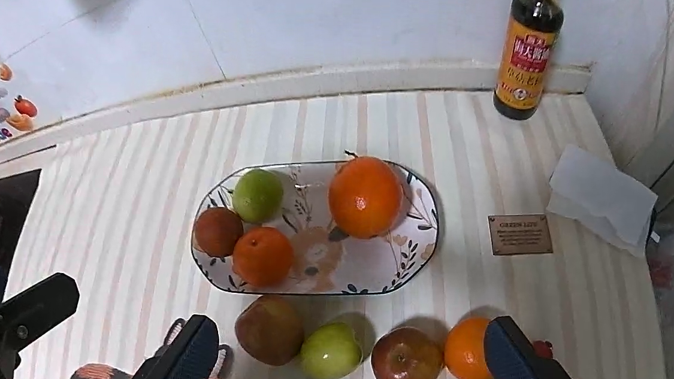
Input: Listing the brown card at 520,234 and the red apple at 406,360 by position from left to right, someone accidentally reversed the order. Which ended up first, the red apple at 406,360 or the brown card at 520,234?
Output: The brown card
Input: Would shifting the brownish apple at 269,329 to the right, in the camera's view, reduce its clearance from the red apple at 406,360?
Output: Yes
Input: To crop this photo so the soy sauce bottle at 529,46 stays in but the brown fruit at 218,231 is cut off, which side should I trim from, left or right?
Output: Left
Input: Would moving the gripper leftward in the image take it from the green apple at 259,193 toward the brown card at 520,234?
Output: No
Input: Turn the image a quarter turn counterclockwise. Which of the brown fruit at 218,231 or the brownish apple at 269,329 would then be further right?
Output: The brownish apple
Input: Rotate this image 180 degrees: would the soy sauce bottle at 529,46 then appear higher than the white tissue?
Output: No
